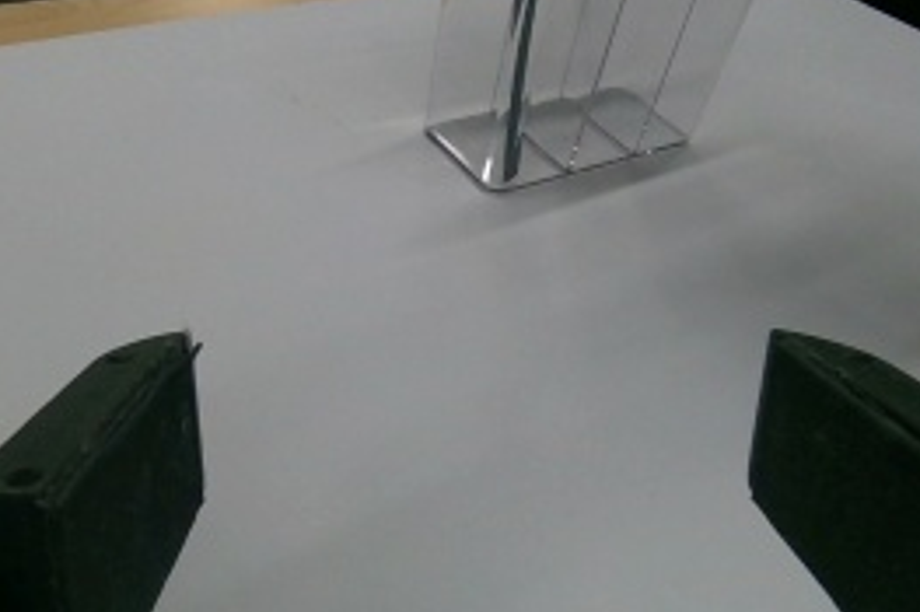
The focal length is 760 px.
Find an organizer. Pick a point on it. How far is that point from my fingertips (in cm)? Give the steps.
Where the fingertips would meet: at (464, 382), depth: about 11.4 cm
Organizer: at (596, 5), depth: about 27.9 cm
Ahead = object depth - fingertip depth = 27.9 - 11.4 = 16.5 cm
Right of the fingertips: about 6.3 cm
Down from the fingertips: about -12.8 cm
Total distance = sqrt(ahead^2 + right^2 + down^2) = sqrt(16.5^2 + 6.3^2 + (-12.8)^2) = 21.8 cm
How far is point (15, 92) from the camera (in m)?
0.343
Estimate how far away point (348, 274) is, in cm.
28.2
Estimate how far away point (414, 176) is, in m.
0.331
